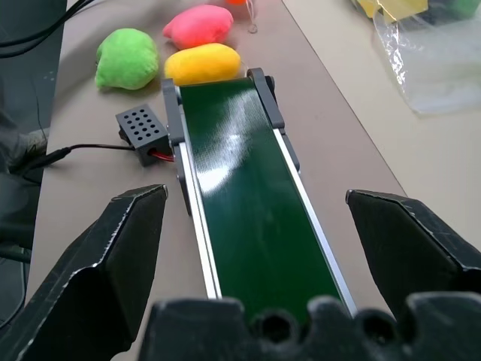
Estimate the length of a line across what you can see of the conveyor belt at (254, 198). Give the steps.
True span ≈ 7.4 cm
Opposite edges: (206, 218), (293, 183)
Span in pixels = √((293 - 206)² + (218 - 183)²) = 94 px
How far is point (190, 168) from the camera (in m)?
0.244
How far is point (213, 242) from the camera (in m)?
0.203
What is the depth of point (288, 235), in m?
0.207
